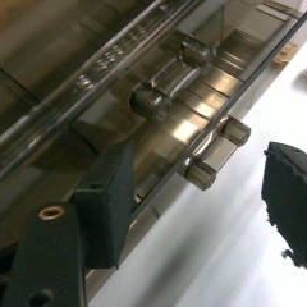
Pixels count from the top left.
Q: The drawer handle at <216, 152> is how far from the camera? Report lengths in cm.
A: About 11.2 centimetres
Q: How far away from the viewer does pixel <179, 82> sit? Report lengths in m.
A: About 0.093 metres
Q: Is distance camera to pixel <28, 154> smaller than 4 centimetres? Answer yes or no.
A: No
